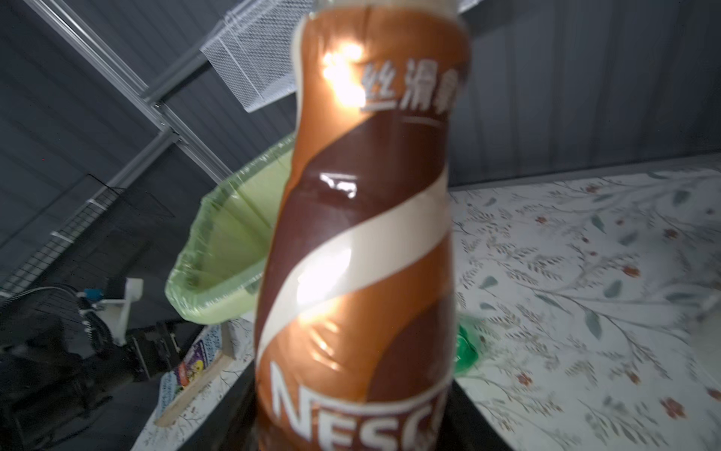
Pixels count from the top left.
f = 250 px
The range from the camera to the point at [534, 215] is 0.45 metres.
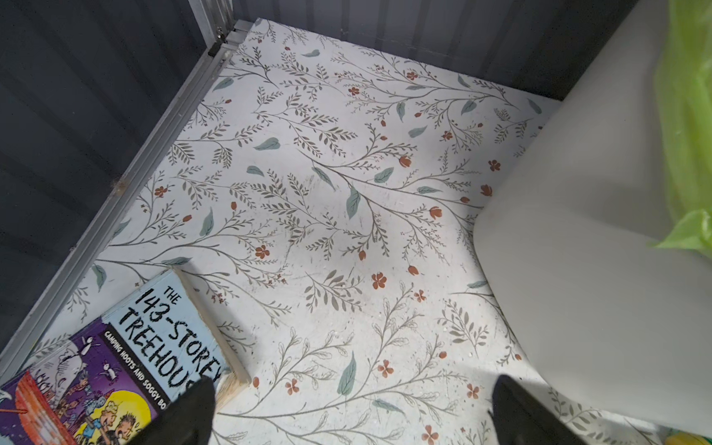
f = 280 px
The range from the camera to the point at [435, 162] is 0.36 metres.
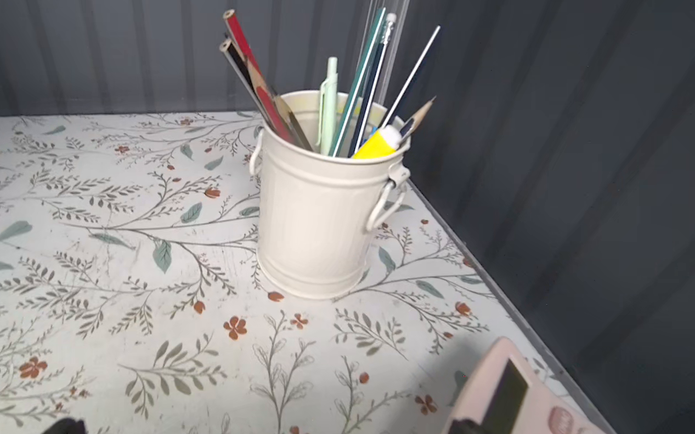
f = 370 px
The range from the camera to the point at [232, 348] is 0.23 metres.
